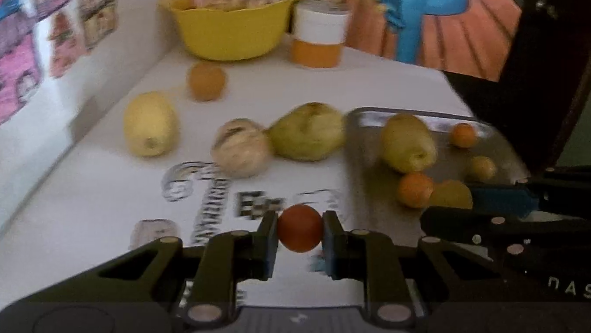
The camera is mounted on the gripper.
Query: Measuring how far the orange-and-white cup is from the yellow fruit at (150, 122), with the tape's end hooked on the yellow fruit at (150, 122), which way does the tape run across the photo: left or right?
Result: right
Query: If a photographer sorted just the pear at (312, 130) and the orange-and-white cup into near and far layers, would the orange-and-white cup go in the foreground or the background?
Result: the background
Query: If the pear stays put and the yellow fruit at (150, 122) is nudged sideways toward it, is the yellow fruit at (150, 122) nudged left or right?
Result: right
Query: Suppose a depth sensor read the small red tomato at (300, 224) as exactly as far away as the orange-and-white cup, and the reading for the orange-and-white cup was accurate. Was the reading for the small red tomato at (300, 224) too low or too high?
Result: too high
